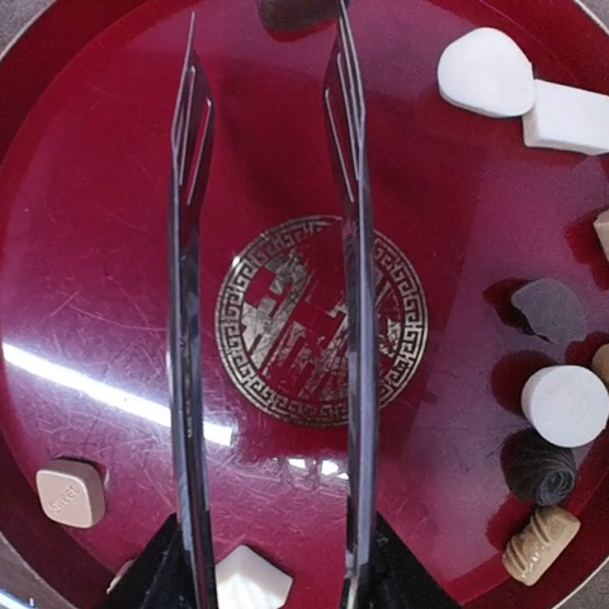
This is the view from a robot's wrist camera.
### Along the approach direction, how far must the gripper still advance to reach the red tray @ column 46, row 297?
0.072m

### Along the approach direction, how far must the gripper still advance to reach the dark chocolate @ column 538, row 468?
0.025m

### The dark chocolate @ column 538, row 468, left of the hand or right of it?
right

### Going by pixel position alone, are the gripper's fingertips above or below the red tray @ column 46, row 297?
below

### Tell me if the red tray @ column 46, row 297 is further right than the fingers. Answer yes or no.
no

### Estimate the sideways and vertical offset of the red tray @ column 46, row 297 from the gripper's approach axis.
left 0.085m / up 0.029m

